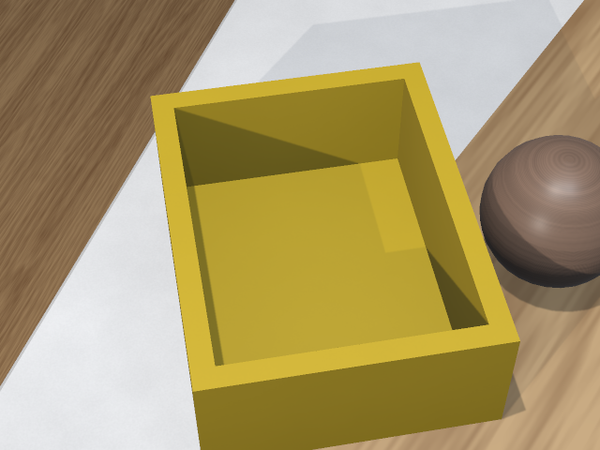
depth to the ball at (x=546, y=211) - 40.5cm
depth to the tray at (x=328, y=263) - 44.7cm
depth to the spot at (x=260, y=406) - 37.4cm
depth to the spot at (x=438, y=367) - 37.5cm
